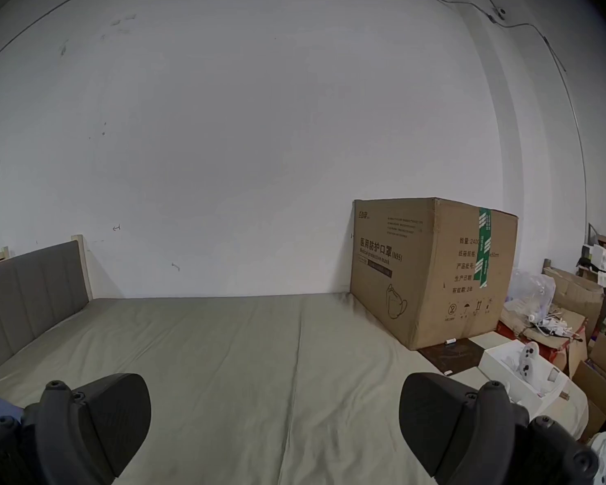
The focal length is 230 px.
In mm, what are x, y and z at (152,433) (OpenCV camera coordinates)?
(-294, 380, 286)

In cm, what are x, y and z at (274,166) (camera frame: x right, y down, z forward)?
(-12.9, -37.2, 108.8)

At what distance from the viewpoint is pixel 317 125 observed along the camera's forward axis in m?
1.094

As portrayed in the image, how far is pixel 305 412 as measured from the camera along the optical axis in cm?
41.5

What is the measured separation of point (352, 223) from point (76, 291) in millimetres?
1518

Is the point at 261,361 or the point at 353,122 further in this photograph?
the point at 353,122

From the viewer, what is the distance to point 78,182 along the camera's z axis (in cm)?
85.4

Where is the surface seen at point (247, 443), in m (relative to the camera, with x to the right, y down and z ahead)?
(-0.093, 0.378, 0.319)

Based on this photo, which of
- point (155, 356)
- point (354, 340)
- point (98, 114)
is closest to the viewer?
point (155, 356)

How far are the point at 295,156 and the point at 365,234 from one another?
50.2 centimetres

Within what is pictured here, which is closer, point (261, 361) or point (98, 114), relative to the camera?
point (261, 361)

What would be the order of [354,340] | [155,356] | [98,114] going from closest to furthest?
[155,356]
[354,340]
[98,114]

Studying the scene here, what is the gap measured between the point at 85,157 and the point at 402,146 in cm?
176.9

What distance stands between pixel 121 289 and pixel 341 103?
61.13 inches

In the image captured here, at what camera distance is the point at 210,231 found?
3.492 ft

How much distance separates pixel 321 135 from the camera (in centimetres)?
110.7

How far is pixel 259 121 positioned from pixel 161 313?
3.314 ft

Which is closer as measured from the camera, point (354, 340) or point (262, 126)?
point (354, 340)

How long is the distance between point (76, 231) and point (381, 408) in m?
1.599

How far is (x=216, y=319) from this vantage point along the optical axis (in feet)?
2.760

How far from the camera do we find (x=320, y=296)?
1.142m

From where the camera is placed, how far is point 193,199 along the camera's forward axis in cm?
102.9

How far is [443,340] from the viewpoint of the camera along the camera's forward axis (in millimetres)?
695
